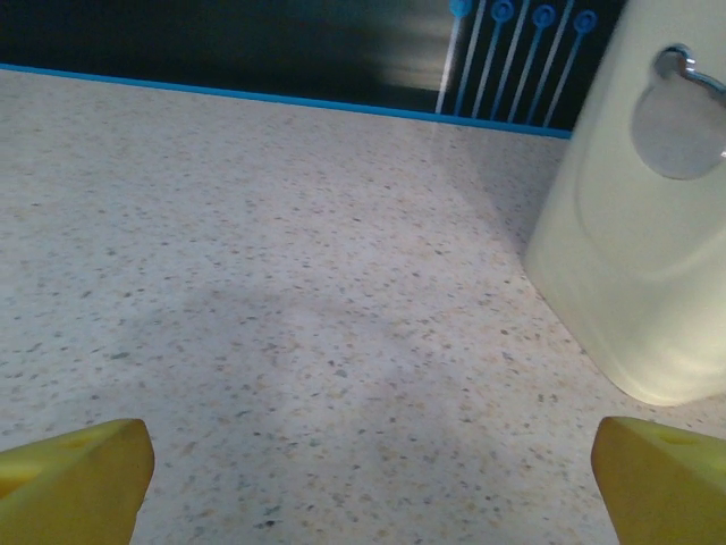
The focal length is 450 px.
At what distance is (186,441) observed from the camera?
0.580 ft

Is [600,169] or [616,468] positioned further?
[600,169]

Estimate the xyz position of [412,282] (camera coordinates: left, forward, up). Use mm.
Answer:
(-27, 255, -3)

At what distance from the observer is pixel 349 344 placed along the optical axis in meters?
0.219

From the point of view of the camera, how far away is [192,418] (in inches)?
7.24

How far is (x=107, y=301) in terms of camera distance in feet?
0.732

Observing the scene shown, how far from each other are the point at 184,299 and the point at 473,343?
0.151 meters

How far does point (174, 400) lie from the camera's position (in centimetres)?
18.9

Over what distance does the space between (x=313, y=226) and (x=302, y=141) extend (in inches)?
4.39

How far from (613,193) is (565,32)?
0.907ft

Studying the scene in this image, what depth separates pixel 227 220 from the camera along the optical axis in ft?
0.911

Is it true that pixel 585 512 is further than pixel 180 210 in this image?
No

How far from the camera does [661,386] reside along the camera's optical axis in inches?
7.96

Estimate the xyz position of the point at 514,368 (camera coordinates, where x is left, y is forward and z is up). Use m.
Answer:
(-0.074, 0.219, -0.045)

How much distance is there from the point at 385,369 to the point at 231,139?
23.8 cm

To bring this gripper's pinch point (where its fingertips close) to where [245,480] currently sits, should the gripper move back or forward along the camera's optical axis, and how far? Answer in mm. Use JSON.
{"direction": "forward", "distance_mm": 75}

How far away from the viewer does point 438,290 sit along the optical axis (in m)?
0.253

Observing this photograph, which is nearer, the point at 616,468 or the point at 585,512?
the point at 616,468

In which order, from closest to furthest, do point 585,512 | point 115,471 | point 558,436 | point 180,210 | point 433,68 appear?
point 115,471, point 585,512, point 558,436, point 180,210, point 433,68

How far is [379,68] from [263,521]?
1.294 feet

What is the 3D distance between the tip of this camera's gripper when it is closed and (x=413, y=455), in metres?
0.099

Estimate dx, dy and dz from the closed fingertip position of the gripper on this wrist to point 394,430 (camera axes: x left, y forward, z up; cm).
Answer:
(-1.1, 9.6, -3.1)

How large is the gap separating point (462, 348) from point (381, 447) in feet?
0.226

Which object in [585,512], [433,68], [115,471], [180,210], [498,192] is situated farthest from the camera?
[433,68]

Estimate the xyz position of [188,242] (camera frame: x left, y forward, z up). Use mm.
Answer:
(103, 260, 20)

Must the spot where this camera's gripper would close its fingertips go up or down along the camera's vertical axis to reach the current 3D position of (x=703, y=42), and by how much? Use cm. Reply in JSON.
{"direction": "up", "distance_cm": 11.4}

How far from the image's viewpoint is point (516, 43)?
15.81 inches
